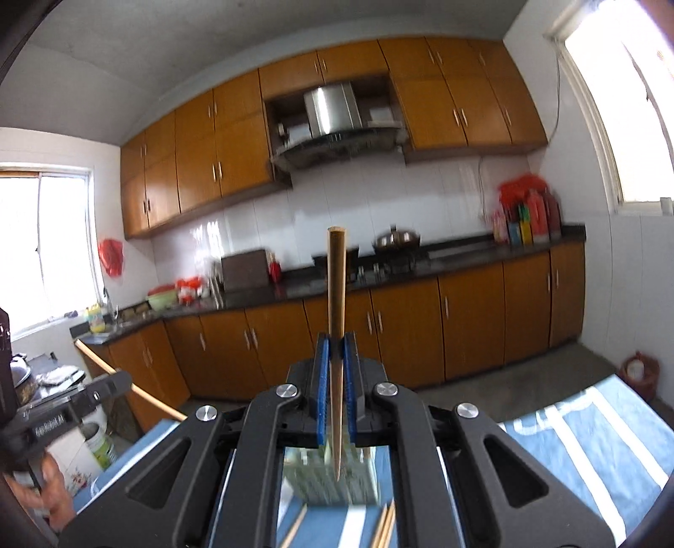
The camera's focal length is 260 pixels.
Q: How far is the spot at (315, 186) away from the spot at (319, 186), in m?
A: Approx. 0.027 m
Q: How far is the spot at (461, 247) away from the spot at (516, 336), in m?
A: Approx. 0.795 m
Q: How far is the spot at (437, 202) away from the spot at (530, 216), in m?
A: Approx. 0.730 m
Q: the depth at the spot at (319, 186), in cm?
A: Approx. 191.3 cm
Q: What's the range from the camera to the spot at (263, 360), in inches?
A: Approx. 61.0 in
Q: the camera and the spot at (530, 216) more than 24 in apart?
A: Yes
